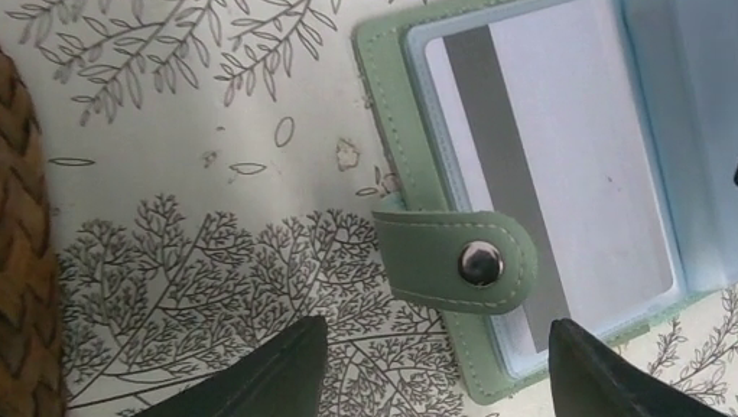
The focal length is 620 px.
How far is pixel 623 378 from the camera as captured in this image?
0.096m

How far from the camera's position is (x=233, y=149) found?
0.497 feet

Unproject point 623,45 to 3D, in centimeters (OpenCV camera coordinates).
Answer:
(7.2, -4.6, 17.1)

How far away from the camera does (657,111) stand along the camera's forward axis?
16.9 centimetres

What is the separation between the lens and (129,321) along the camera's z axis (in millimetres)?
148

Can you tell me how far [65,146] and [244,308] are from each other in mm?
52

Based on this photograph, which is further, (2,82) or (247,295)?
(247,295)

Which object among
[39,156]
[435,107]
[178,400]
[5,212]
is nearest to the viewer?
[178,400]

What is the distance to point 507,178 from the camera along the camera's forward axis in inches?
6.45

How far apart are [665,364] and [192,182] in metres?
0.147

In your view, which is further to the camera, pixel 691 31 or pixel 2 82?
pixel 691 31

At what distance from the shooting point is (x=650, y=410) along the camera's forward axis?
82 mm

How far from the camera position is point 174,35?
0.485ft

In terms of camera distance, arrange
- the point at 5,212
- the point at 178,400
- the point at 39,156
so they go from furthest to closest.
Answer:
the point at 39,156 → the point at 5,212 → the point at 178,400

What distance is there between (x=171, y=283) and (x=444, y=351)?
71 mm

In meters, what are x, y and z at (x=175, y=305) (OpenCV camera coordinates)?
(-0.045, 0.023, 0.150)

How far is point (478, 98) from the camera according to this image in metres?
0.162

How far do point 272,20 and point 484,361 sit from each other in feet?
0.336

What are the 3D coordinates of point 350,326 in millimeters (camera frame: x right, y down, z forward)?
(-4, 30, 160)

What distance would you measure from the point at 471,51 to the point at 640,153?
5.8 centimetres

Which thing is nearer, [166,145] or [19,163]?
[19,163]

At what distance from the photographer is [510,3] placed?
16.4cm

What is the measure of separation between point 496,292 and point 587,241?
0.054 m
